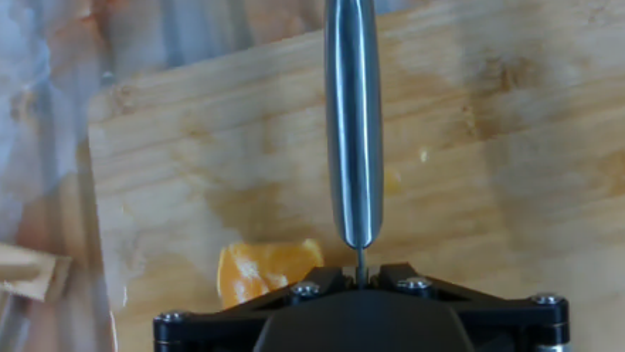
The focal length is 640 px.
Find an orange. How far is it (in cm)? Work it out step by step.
Location: (262, 267)
Opposite edges: (217, 281), (317, 243)
Apparent size = sqrt((317 - 217)**2 + (281 - 243)**2) = 107 px
Real size ~ 4.8 cm
Distance from the camera = focal length * real size / apparent size = 640 * 4.8 / 107 = 28.7 cm
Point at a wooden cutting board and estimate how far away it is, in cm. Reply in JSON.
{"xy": [595, 183], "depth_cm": 29.6}
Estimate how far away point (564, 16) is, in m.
0.318
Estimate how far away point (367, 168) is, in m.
0.162
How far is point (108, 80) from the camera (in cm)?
36.1
